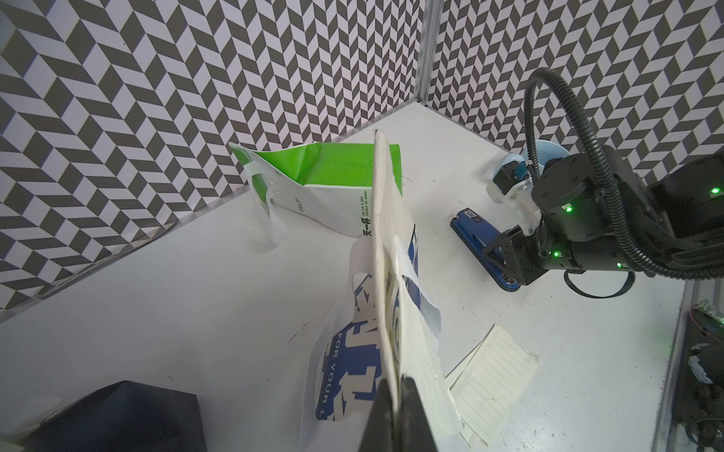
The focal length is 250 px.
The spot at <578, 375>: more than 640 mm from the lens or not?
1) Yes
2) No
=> 2
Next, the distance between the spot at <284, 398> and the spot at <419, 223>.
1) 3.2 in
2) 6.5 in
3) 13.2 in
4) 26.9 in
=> 3
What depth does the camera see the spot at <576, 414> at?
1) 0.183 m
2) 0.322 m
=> 2
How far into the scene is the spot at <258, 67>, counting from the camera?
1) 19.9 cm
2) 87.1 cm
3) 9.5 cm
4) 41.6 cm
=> 4
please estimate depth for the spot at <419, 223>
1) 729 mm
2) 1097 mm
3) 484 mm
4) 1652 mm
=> 3
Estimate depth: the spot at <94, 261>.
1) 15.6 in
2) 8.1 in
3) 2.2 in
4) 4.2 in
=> 1
